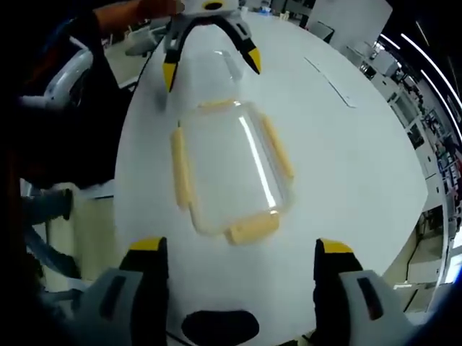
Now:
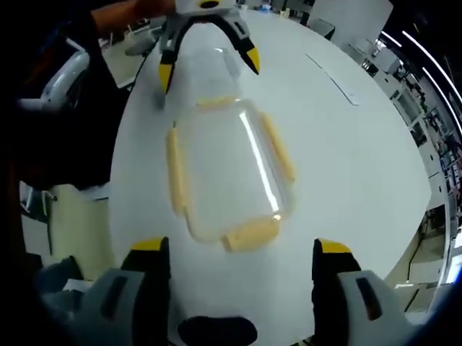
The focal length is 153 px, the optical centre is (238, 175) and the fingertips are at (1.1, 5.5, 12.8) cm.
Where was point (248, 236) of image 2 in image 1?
[249, 229]
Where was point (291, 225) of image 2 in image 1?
[291, 220]
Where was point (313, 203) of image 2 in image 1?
[311, 200]
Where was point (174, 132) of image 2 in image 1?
[179, 132]
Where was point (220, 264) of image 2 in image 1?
[223, 257]
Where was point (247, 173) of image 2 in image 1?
[248, 172]
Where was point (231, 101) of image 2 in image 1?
[232, 104]
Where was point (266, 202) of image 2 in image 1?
[264, 199]
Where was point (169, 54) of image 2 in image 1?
[173, 53]
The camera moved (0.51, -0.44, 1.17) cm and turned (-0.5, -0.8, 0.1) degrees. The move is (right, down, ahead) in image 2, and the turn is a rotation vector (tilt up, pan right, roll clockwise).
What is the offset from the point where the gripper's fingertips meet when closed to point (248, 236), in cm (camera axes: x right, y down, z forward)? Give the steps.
Same point in image 1: (249, 229)
Lens distortion: small
Without the rotation = (249, 229) rotated by (0.5, 0.8, -0.1) degrees = (251, 228)
Shift in y = 228 - 236 = -8 px, too small to triangulate
Depth by eye ≈ 17.3 cm
Right of the camera ≈ 1.1 cm
Down from the camera ≈ 7.4 cm
Offset = (right, down, depth) - fingertips = (1.1, 7.4, 17.3) - (1.1, 5.5, 12.8) = (0.0, 1.9, 4.5) cm
Would the fingertips close on that exact spot? no
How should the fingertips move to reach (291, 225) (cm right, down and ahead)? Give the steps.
Same point in image 1: (291, 220)
Lens distortion: small
Without the rotation = (291, 220) rotated by (0.5, 0.8, -0.1) degrees = (293, 219)
Shift in y = 219 - 225 = -6 px, too small to triangulate
Depth by eye ≈ 18.3 cm
Right of the camera ≈ 6.9 cm
Down from the camera ≈ 6.5 cm
Offset = (right, down, depth) - fingertips = (6.9, 6.5, 18.3) - (1.1, 5.5, 12.8) = (5.8, 1.0, 5.5) cm
Would the fingertips close on that exact spot? no
